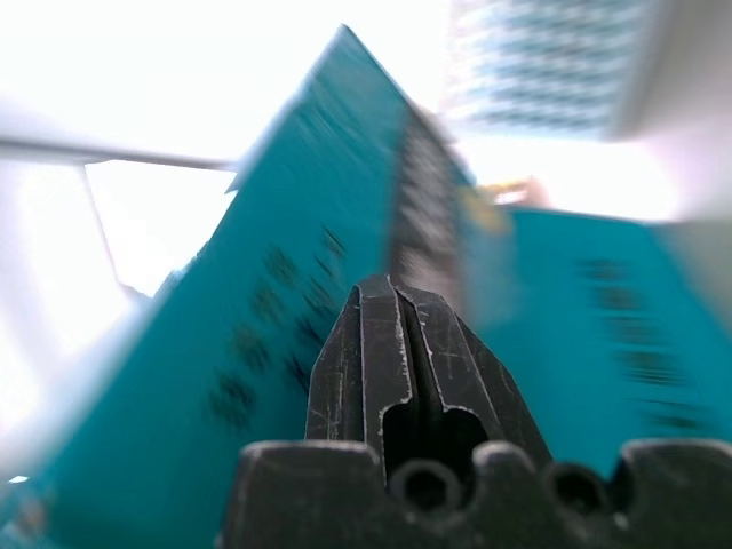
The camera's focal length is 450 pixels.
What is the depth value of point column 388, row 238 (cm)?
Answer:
Roughly 15 centimetres.
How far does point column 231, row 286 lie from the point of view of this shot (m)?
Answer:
Somewhere near 0.10 metres.
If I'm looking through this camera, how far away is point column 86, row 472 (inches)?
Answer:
3 inches from the camera.
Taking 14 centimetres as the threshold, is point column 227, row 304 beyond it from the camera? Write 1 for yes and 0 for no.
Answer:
0
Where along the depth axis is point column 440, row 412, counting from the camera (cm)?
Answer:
I'd estimate 6 centimetres.
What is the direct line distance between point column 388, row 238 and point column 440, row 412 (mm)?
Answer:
They're about 94 millimetres apart.
